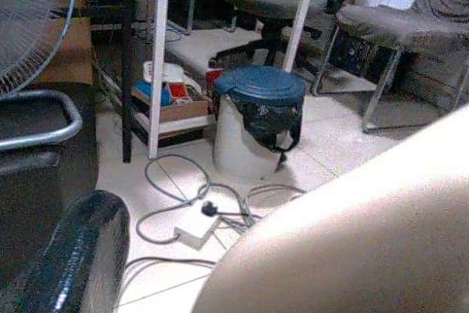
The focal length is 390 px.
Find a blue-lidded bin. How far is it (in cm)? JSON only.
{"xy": [260, 109], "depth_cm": 105.7}
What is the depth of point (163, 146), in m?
1.331
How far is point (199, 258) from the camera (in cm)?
95.2
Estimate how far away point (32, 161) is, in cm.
70.3
